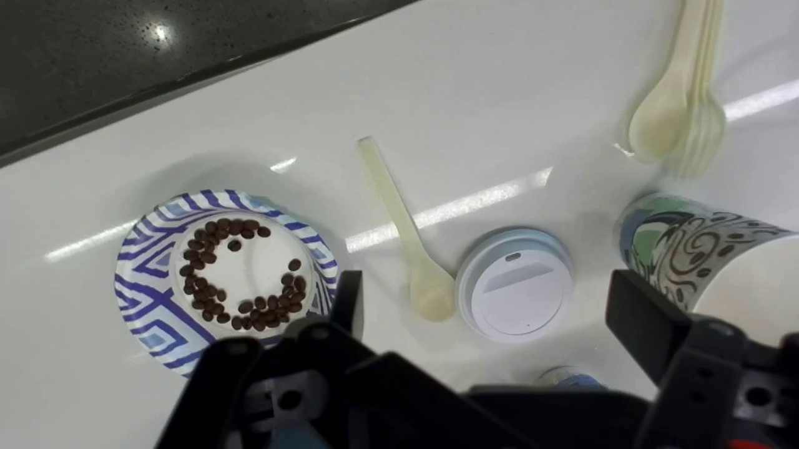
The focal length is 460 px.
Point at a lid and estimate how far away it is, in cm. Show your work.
Location: (514, 284)
Edges: (456, 285), (572, 285)
Size in the image = 572 − 456 = 116 px
Real size ≈ 8.5 cm
Depth = focal length × real size / size in the image = 460 × 8.5 / 116 = 33.7 cm
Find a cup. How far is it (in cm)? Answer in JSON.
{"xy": [681, 237], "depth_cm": 26.3}
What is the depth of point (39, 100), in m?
1.09
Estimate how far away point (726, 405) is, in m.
0.08
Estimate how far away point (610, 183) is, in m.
0.33
